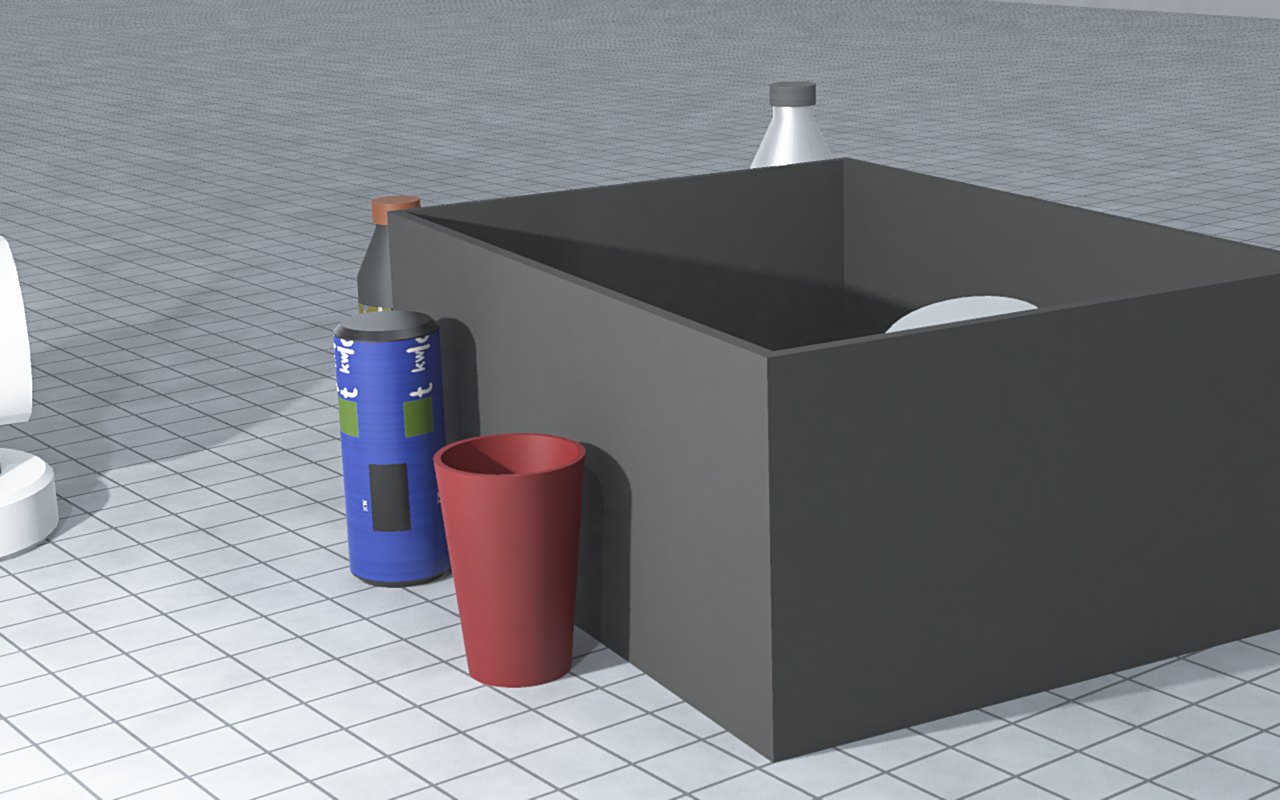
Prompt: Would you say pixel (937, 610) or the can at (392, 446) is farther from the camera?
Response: can at (392, 446)

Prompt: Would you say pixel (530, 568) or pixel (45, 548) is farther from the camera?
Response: pixel (45, 548)

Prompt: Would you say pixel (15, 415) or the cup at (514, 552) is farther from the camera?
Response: pixel (15, 415)

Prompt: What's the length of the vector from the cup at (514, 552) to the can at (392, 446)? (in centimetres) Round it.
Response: 15

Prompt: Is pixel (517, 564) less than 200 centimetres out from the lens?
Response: Yes

